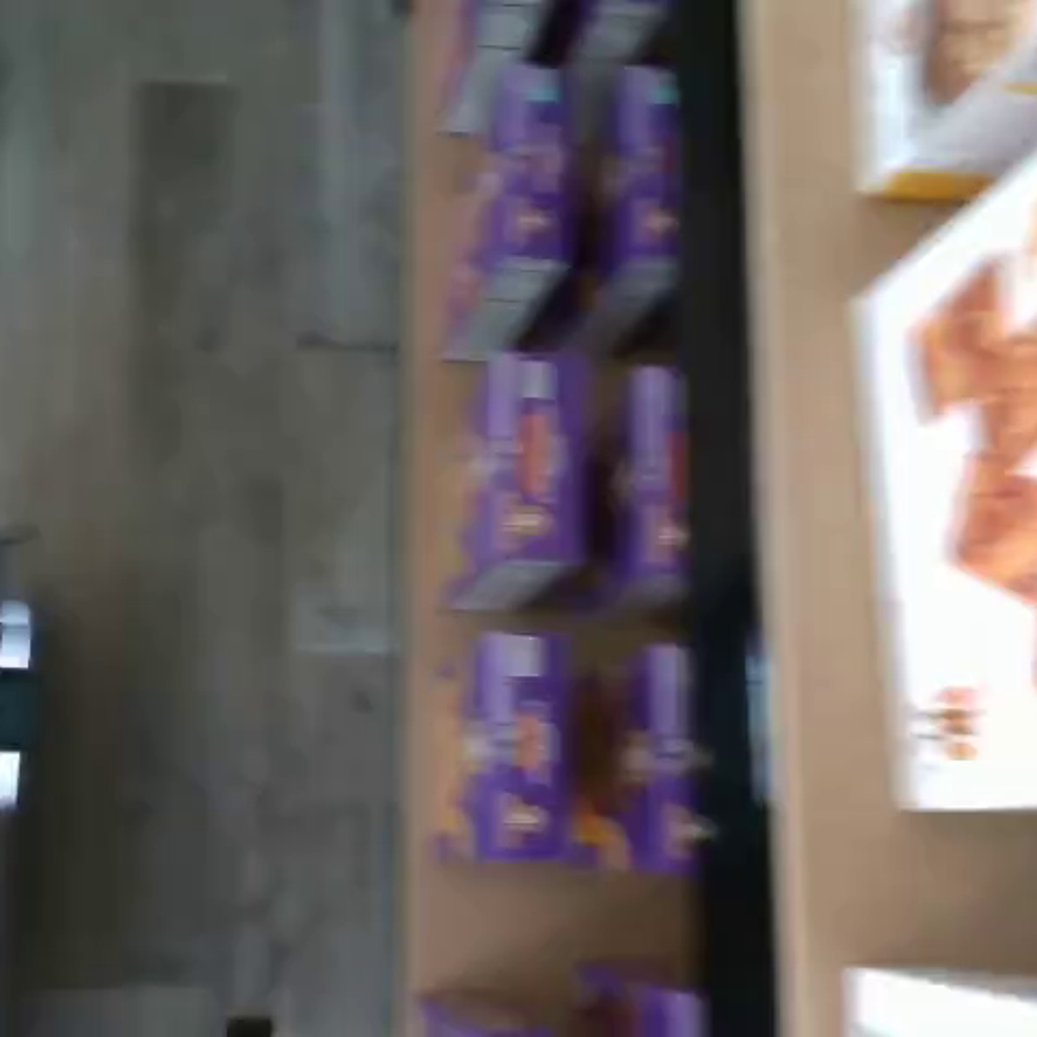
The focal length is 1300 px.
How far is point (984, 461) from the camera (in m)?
0.299
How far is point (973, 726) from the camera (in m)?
0.305
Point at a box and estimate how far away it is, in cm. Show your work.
Pixel: (958, 322)
Edges: (957, 217), (957, 809)
Size in the image = 809 − 217 = 592 px
Real size ≈ 14.1 cm
Depth = focal length × real size ÷ size in the image = 1300 × 14.1 ÷ 592 = 31.0 cm
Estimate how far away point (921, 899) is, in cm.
32.9
